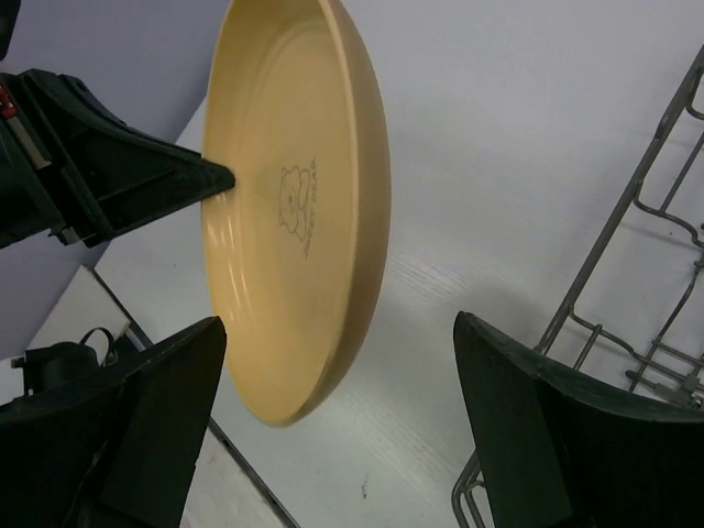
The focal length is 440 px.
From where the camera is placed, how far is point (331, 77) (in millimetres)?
176

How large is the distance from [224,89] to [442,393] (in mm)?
302

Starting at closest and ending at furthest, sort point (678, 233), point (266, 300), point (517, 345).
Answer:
1. point (517, 345)
2. point (266, 300)
3. point (678, 233)

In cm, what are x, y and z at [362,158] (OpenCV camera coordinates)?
(0.2, -3.1, 12.5)

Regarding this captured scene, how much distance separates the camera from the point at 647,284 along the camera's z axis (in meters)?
0.34

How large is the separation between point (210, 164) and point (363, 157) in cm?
17.8

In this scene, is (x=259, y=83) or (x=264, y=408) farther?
(x=259, y=83)

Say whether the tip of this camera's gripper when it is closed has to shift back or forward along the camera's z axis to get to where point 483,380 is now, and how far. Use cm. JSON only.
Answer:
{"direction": "back", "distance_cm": 3.4}

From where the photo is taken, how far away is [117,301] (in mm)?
654

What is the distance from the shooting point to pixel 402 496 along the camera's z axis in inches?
15.03

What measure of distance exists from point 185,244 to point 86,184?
1.232ft

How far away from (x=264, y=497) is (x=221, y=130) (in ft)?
1.20

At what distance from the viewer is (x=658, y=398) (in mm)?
317

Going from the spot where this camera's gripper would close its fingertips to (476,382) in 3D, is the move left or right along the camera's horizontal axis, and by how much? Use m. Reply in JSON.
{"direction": "right", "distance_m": 0.039}

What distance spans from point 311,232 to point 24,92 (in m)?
0.18

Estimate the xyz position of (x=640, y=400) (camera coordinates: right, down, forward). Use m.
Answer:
(0.050, 0.023, 0.075)

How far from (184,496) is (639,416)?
0.348 ft

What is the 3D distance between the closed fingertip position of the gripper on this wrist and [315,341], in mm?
40

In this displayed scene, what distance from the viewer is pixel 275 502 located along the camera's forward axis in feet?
1.43

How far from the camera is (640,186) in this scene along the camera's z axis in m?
0.36

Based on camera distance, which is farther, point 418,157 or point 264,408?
point 418,157

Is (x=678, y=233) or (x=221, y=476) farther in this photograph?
(x=221, y=476)

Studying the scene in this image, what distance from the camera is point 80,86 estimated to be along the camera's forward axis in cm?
27.3

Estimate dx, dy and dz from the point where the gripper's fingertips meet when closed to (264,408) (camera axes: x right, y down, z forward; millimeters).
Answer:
(-35, 45, 46)

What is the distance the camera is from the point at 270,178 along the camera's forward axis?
0.24 m

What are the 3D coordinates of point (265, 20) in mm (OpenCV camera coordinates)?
(-44, -122, 213)

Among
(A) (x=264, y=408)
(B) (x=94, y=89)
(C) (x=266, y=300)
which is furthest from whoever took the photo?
(B) (x=94, y=89)
